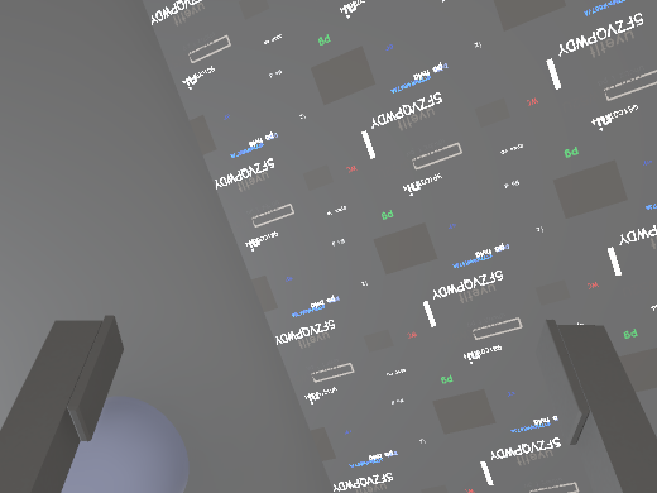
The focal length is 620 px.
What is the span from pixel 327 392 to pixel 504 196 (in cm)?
8.6

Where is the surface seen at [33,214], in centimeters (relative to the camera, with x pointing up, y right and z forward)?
(1.2, -11.1, 23.5)

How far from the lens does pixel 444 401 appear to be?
0.649 ft

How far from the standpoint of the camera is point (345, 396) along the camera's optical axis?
0.678 ft

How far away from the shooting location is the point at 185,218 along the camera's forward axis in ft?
0.718

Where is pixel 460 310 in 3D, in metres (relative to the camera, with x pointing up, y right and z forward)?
(-0.020, 0.040, 0.190)

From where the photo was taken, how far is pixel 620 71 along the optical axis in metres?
0.165

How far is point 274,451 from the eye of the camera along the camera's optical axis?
0.229 metres

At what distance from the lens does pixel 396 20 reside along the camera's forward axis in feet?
0.584

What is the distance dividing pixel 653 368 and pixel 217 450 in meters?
0.152

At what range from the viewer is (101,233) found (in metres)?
0.229

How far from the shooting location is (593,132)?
170mm

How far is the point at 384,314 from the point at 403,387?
0.082 ft

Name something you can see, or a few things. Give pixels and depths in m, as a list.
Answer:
- cup (100, 483): 0.190 m
